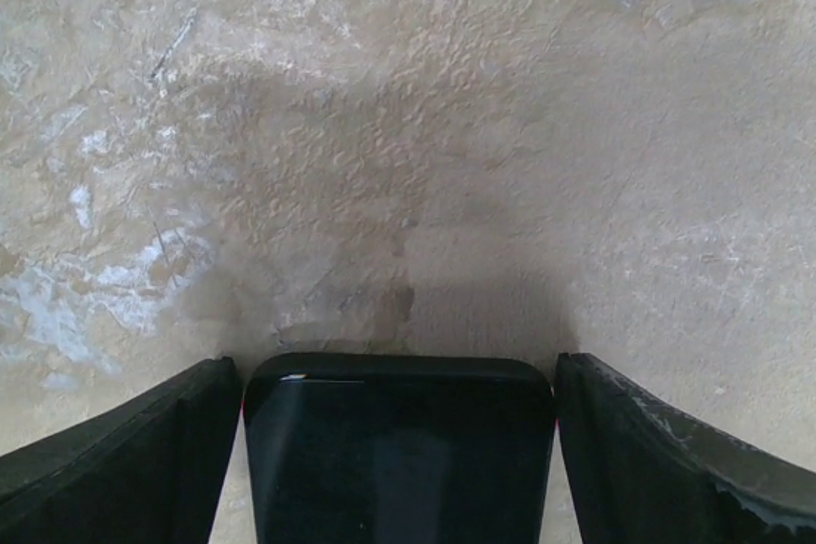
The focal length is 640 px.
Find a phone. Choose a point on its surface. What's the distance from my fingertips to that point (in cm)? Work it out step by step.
Where the fingertips would meet: pixel (399, 368), depth ≈ 14.8 cm
Phone: pixel (396, 492), depth ≈ 15.2 cm
Forward = object depth - fingertip depth = 15.2 - 14.8 = 0.4 cm
Right of the fingertips ≈ -0.1 cm
Down from the fingertips ≈ 3.0 cm
Straight-line distance = √(forward² + right² + down²) = √(0.4² + (-0.1)² + 3.0²) = 3.0 cm
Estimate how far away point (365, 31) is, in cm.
12.2
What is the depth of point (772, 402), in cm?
15.7
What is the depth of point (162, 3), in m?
0.12
